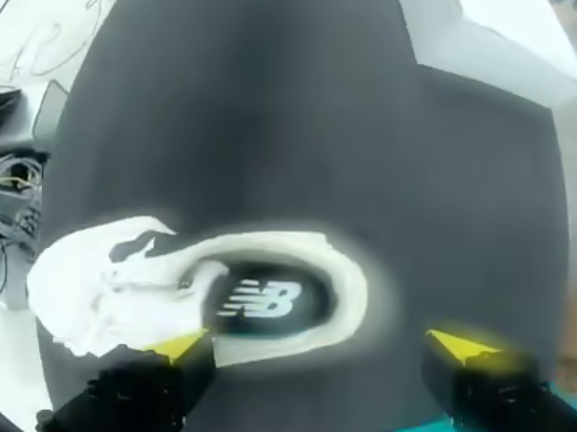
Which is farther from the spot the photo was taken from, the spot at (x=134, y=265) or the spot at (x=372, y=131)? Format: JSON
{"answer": "spot at (x=372, y=131)"}
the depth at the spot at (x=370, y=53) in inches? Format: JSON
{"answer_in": 11.6}
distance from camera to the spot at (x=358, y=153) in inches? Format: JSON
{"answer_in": 10.9}
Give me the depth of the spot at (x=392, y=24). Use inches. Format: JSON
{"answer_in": 12.1}
